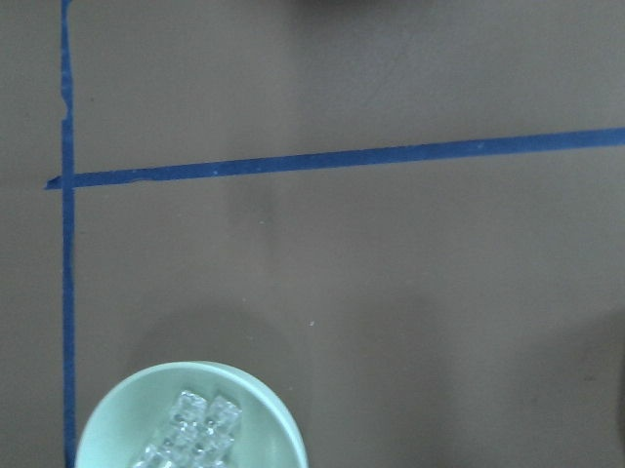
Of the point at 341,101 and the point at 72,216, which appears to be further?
the point at 72,216

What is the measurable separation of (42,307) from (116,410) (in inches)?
4.37

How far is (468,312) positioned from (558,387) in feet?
0.214

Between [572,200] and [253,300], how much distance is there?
0.669 feet

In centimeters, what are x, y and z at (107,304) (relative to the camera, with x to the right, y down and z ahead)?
(-14.4, 5.1, 31.7)

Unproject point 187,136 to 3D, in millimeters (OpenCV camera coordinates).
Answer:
(-86, -65, 309)

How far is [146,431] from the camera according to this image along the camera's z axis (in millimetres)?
284

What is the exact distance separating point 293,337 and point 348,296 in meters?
0.045

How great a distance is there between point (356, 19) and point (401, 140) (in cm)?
8.5

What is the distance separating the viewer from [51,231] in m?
0.328

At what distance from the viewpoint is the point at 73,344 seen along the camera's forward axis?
0.322 m

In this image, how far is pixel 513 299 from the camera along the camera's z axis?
26.8 centimetres

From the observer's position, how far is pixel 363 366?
0.927 feet

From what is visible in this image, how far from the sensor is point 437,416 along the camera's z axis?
273 millimetres

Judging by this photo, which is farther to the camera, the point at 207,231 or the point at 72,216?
the point at 72,216

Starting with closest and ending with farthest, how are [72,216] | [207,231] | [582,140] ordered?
1. [582,140]
2. [207,231]
3. [72,216]

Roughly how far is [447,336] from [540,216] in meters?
0.090

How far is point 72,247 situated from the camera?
324 millimetres

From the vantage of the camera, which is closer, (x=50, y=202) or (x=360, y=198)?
(x=360, y=198)

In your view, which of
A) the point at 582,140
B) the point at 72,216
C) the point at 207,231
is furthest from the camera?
the point at 72,216

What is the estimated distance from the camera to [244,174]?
0.985 ft

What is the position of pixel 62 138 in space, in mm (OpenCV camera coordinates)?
(-183, -68, 328)

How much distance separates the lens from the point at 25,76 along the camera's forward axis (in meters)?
0.335
